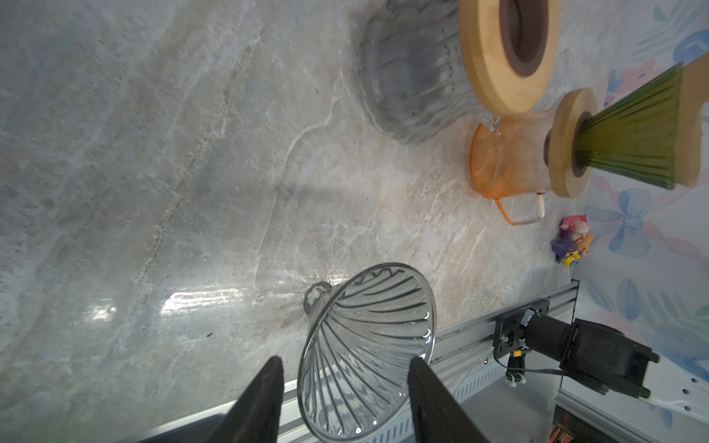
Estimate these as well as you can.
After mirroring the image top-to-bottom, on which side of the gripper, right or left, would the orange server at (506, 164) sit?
right

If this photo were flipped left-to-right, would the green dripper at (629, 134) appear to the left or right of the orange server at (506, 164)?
left

